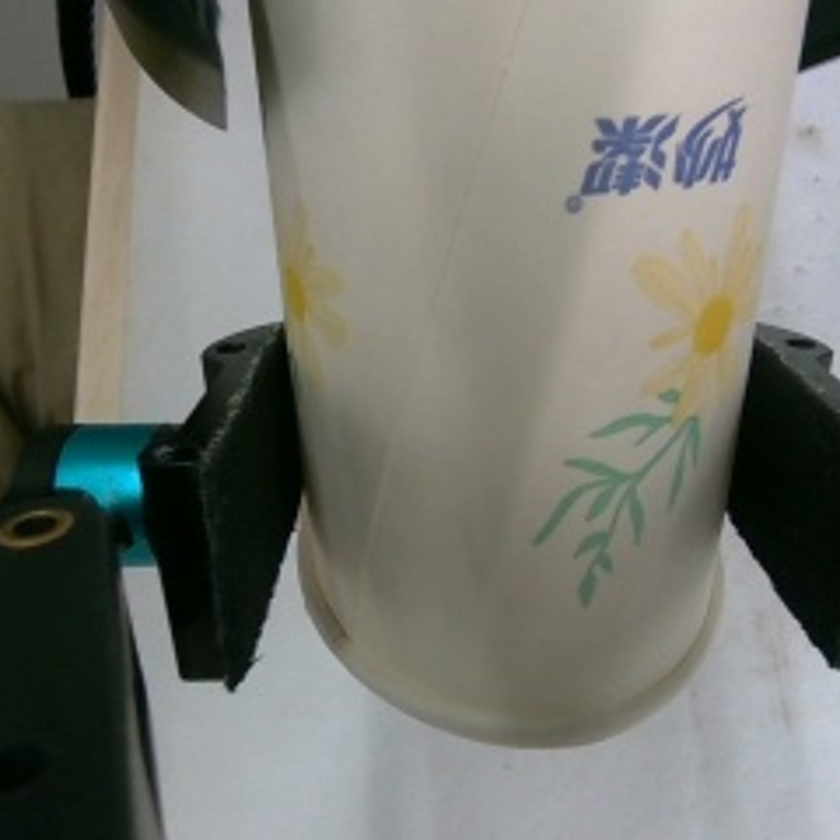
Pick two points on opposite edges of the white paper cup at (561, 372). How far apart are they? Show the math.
Actual span ≈ 5.4 cm
Edges: (292, 372), (747, 372)
Span in the image = 747 - 292 = 455 px
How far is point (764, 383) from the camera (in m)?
0.10
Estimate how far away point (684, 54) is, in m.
0.07
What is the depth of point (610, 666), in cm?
9.5
